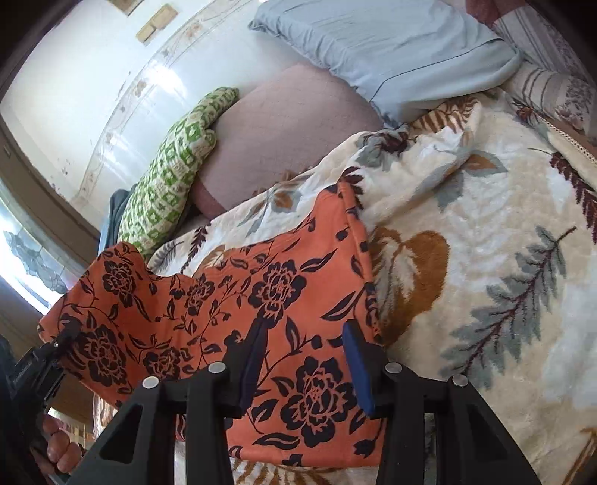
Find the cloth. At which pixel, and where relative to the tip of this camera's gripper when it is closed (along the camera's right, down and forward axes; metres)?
[261, 299], offset (-0.045, 0.002, 0.114)

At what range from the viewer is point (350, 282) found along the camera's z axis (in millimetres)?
179

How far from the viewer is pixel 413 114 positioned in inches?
10.63

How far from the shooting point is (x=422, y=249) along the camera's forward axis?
0.657 ft

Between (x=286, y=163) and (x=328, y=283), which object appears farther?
(x=286, y=163)

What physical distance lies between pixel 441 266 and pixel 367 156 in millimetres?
190

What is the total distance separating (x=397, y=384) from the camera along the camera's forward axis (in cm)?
6.3

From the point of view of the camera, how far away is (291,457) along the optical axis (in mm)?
127

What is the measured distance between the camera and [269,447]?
141 mm

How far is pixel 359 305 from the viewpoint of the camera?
6.45 inches

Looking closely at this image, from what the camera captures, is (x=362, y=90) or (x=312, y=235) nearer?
(x=312, y=235)

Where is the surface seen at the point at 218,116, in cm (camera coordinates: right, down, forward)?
(-22.5, -39.4, 49.3)

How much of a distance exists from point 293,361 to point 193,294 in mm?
229

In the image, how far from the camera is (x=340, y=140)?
42.5cm

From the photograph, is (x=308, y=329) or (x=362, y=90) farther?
(x=362, y=90)

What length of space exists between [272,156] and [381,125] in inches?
9.54

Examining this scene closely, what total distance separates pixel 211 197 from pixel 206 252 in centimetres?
17.8

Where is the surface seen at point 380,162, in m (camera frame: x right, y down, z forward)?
(0.107, -0.141, 0.285)
